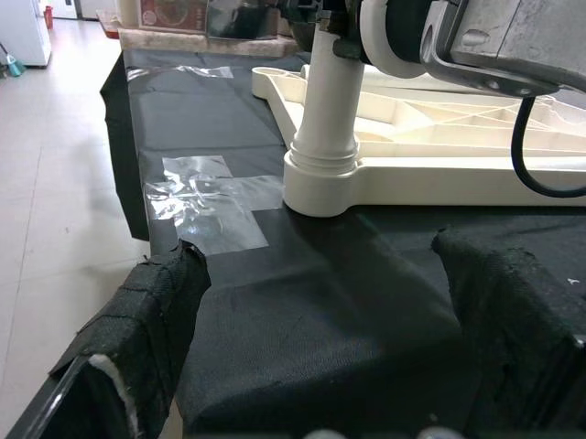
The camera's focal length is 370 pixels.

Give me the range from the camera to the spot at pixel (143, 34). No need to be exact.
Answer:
Approx. 97 centimeters
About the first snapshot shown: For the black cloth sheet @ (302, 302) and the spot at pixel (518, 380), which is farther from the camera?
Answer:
The black cloth sheet @ (302, 302)
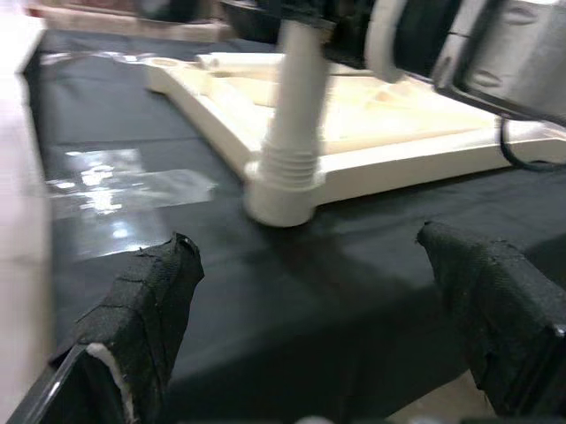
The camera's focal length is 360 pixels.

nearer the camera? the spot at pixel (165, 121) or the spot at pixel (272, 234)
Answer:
The spot at pixel (272, 234)
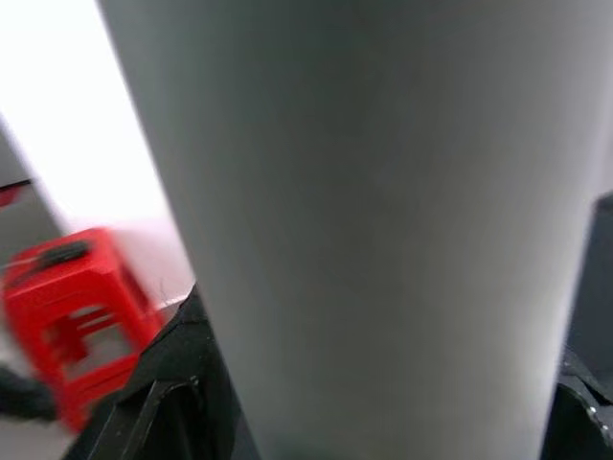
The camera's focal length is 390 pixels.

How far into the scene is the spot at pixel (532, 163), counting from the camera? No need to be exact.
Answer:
Approx. 4 centimeters
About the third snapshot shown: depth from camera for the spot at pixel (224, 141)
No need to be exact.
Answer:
Approx. 4 centimeters
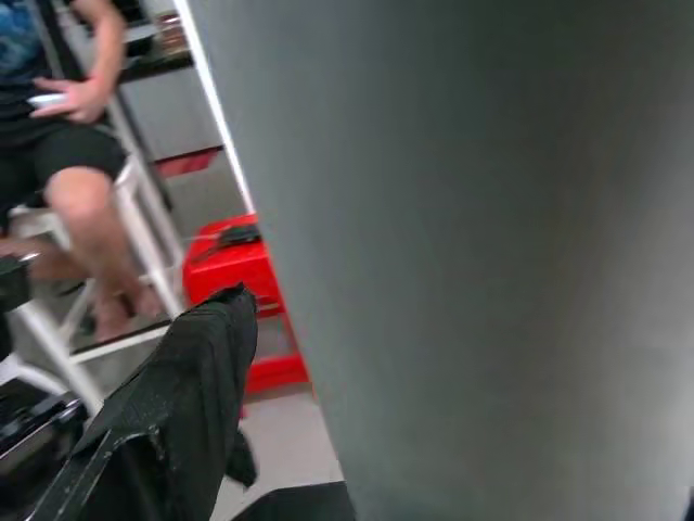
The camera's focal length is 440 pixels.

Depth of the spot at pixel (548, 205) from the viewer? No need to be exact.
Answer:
Approx. 4 centimeters
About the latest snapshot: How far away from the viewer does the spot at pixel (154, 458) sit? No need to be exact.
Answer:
Approx. 6 centimeters
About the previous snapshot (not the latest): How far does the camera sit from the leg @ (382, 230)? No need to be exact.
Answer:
Approx. 4 centimeters
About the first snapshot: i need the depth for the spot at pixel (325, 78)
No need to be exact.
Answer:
Approx. 22 centimeters
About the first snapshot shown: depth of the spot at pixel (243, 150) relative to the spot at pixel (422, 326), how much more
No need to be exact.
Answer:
Approx. 16 centimeters
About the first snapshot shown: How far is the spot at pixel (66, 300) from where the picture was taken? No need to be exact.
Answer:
Approx. 100 centimeters
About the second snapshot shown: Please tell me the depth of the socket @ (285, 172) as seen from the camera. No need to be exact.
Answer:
Approx. 23 centimeters
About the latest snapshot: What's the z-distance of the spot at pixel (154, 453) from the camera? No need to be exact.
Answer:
Approx. 6 centimeters
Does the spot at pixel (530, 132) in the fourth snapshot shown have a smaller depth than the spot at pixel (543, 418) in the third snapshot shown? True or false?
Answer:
True
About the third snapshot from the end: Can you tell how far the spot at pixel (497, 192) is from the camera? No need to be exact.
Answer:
Approx. 36 centimeters
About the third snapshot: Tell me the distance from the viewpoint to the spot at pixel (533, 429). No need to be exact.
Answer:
Approx. 6 centimeters
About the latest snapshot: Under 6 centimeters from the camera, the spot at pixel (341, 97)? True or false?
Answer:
True
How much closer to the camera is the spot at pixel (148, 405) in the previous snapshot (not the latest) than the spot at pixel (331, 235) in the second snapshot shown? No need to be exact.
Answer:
20 centimeters
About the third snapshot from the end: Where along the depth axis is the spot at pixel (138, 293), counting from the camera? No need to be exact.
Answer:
Approx. 7 centimeters
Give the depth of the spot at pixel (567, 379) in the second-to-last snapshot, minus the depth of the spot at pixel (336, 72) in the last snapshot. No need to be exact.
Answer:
3 centimeters
